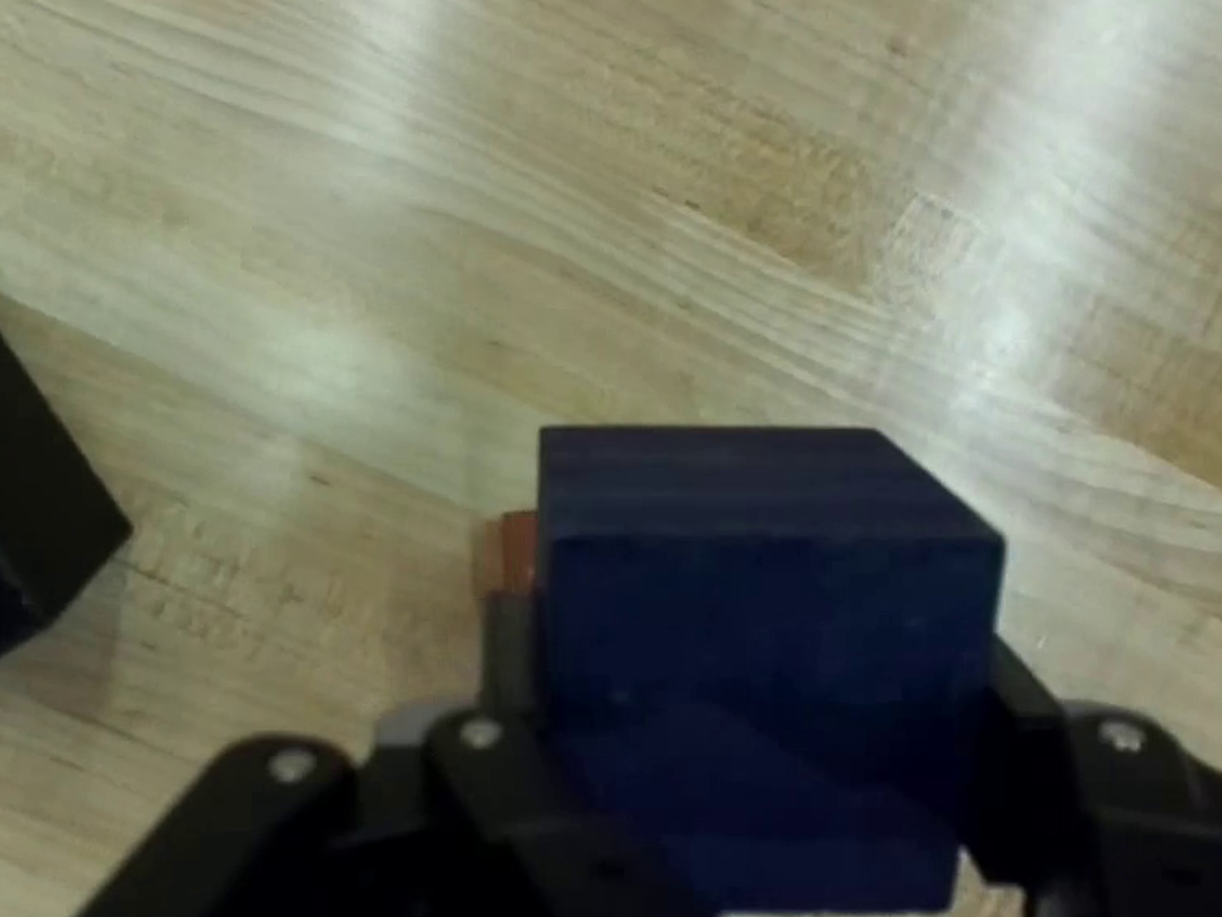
width of the navy blue block at column 762, row 617 in scene (centimetres):
5.2
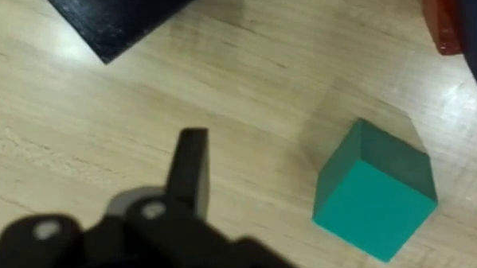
width of the green cube at column 373, row 209 in scene (centimetres):
6.0
